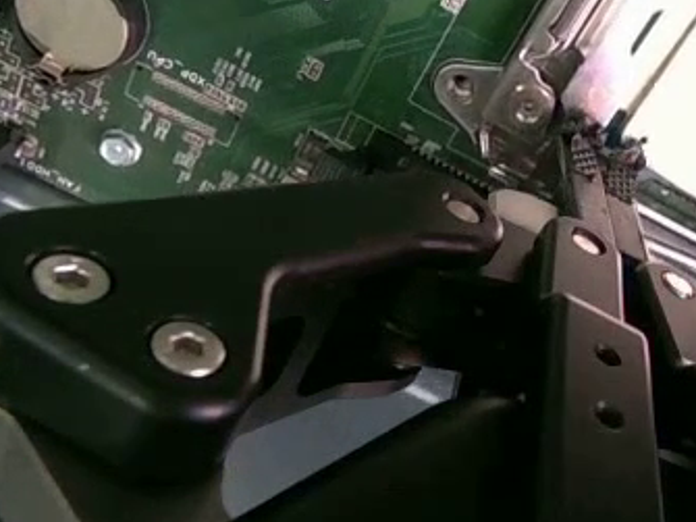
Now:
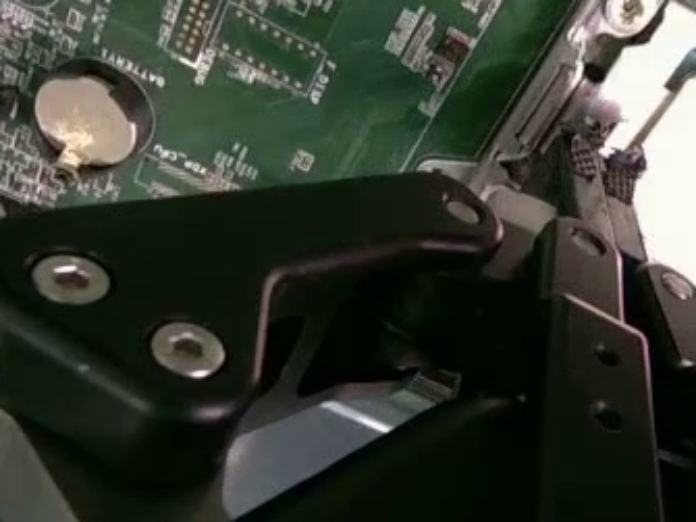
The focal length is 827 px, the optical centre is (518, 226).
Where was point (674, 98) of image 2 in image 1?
out of view
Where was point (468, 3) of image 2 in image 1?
out of view
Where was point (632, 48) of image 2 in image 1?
out of view
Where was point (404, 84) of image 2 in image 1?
out of view
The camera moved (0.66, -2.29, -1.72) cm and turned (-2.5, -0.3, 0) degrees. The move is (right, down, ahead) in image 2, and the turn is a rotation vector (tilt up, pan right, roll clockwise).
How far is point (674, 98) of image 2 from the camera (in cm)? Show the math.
Same point in image 1: out of view, so can't triangulate
Depth ~ 15.2 cm
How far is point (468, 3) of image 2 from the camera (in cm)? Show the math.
Same point in image 1: out of view, so can't triangulate
Depth ~ 15.1 cm
